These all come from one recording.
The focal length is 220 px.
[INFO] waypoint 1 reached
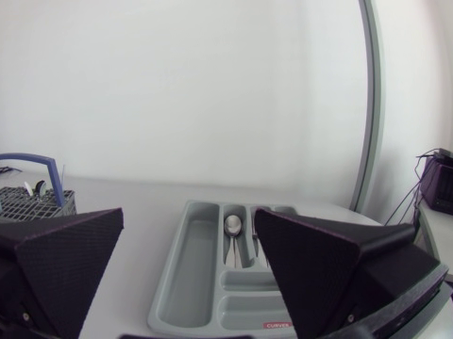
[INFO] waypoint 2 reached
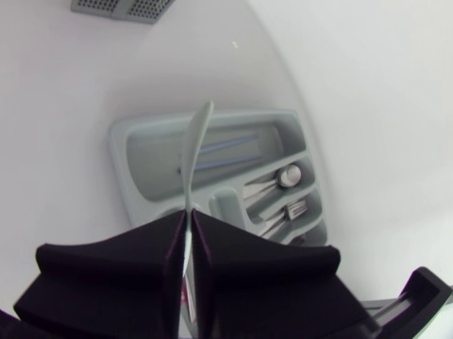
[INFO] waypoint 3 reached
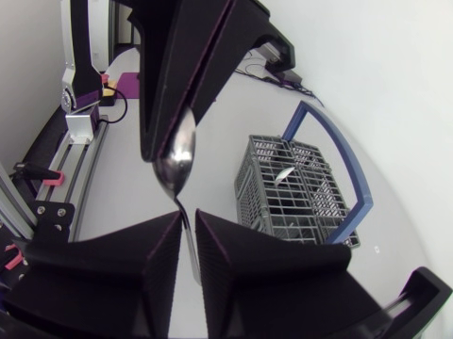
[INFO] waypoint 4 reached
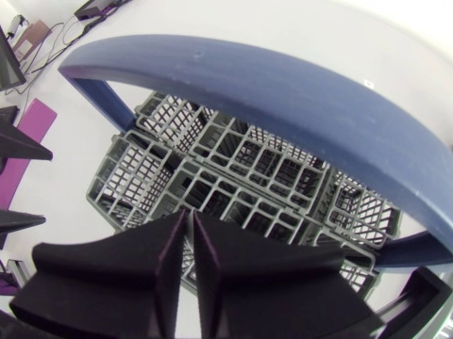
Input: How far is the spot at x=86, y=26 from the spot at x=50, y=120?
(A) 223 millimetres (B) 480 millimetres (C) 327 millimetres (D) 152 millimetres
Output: (B)
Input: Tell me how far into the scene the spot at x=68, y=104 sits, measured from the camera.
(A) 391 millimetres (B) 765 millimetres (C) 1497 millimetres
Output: (A)
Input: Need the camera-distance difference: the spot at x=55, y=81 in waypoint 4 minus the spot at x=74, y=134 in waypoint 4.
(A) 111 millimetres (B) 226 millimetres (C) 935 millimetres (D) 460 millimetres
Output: (A)
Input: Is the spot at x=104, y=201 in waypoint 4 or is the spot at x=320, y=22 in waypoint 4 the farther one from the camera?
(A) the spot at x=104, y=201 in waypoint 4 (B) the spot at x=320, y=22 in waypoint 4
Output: (B)
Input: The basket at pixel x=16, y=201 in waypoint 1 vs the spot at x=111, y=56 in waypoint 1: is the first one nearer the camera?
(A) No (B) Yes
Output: (B)
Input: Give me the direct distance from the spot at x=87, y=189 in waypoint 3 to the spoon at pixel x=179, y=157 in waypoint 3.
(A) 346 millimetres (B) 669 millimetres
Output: (A)
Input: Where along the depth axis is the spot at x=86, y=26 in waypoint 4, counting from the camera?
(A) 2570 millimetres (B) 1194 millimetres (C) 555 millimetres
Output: (C)
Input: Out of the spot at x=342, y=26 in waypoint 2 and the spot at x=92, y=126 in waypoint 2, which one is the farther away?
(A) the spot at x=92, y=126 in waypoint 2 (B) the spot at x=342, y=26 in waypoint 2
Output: (B)
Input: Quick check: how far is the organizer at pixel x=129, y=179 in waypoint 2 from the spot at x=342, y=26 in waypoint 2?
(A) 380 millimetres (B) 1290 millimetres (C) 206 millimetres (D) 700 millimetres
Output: (D)
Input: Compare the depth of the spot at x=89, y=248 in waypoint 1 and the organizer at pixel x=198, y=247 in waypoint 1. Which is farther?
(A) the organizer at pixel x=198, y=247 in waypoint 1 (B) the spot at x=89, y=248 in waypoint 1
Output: (A)
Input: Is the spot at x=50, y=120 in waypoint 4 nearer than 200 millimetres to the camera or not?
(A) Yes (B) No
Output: (B)
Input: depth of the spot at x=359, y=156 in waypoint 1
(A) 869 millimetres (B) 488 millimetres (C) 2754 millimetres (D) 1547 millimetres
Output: (A)
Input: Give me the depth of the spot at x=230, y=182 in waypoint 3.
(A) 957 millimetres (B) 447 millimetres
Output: (B)
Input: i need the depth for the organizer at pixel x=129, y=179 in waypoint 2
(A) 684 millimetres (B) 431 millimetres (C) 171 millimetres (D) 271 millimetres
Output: (C)
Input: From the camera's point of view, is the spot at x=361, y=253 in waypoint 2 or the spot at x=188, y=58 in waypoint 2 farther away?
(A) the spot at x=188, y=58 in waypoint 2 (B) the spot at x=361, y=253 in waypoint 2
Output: (B)
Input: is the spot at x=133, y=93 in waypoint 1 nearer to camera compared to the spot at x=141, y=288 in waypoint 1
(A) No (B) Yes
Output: (A)
